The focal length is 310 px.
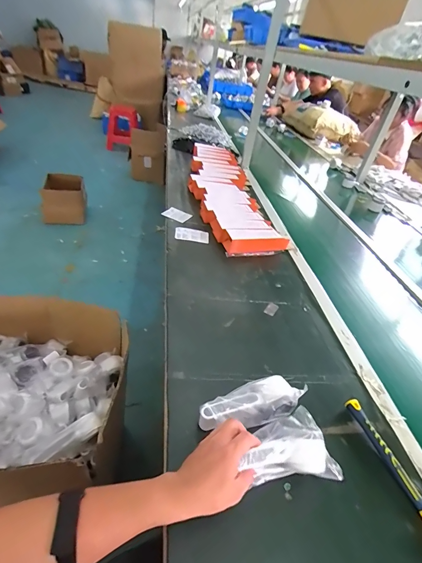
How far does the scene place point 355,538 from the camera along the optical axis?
429 millimetres

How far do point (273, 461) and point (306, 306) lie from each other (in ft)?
1.496

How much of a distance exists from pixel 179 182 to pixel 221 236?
42.8cm

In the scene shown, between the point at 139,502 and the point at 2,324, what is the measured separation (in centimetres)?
77.5

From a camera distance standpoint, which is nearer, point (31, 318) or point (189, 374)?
point (189, 374)

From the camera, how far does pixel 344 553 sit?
416 mm

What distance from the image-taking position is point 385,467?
50.2 cm

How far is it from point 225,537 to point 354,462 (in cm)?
23.8

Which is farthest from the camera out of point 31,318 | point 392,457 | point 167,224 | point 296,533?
point 167,224

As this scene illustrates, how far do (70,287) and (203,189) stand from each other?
3.701 feet

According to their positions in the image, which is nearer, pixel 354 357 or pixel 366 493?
pixel 366 493

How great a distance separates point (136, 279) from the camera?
2019 mm

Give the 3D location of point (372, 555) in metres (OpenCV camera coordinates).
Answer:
(0.213, 0.362, 0.414)

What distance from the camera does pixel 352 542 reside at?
1.396 ft

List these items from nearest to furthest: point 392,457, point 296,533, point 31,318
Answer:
point 296,533 < point 392,457 < point 31,318

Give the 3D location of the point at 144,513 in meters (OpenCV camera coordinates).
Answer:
(-0.077, 0.267, 0.363)

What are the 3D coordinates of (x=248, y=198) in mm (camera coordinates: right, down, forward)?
(146, -322, 1222)

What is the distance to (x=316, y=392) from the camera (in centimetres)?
61.2

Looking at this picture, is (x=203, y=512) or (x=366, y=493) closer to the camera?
(x=203, y=512)

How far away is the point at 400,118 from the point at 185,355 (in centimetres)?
224.8

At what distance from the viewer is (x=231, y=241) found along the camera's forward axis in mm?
958

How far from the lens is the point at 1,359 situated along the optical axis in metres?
0.749

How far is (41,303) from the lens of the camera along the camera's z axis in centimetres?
91.0
